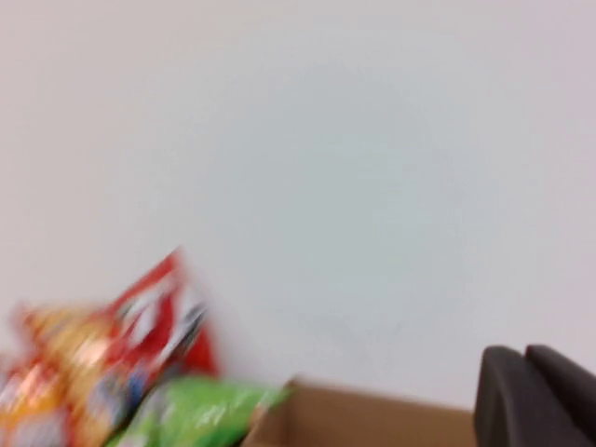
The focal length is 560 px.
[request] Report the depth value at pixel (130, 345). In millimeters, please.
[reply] 569 millimeters
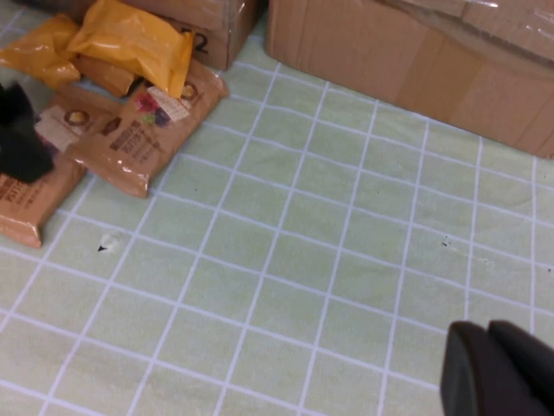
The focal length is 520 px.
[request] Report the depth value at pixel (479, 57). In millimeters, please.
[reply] 422 millimeters
